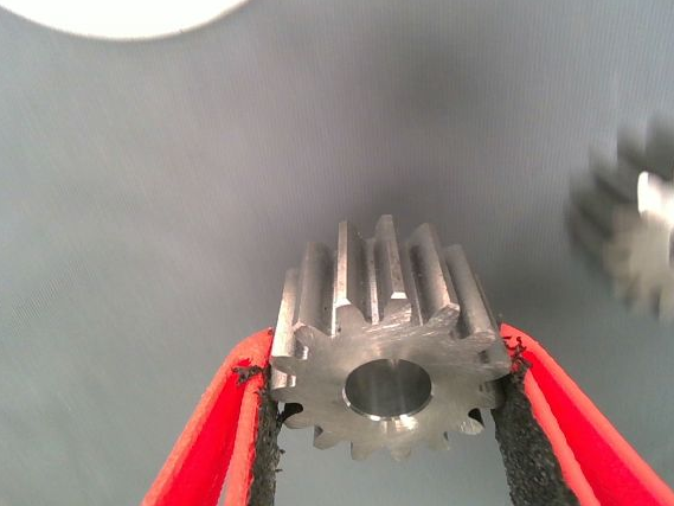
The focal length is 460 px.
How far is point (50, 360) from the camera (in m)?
0.19
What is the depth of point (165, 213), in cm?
15.7
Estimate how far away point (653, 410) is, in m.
0.20
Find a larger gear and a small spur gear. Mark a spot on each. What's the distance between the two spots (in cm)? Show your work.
Larger gear: pixel (390, 353), depth: about 7.5 cm
Small spur gear: pixel (643, 217), depth: about 13.1 cm
Offset across the image: about 8.3 cm
Depth offset = 13.1 - 7.5 = 5.6 cm
Straight-line distance = sqrt(offset across the image^2 + depth offset^2) = sqrt(8.3^2 + 5.6^2) = 10.0 cm
